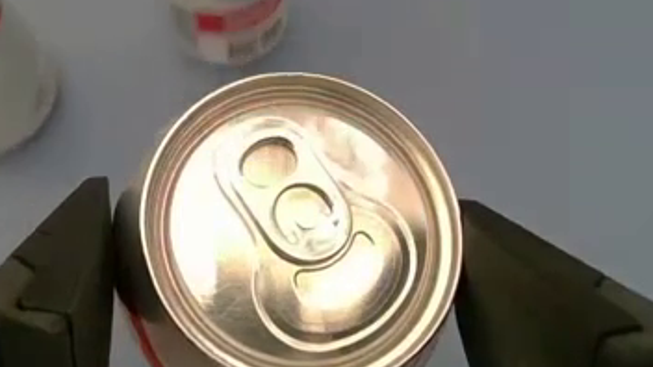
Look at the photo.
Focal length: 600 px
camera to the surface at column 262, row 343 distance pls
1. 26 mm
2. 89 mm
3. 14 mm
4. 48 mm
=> 2
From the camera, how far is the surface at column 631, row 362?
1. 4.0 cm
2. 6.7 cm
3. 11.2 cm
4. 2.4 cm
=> 2
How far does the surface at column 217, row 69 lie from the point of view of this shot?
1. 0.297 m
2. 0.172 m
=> 1
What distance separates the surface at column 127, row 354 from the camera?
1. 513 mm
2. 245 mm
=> 2
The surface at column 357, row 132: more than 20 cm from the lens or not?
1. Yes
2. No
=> 2
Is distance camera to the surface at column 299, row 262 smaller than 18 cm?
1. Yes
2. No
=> 1
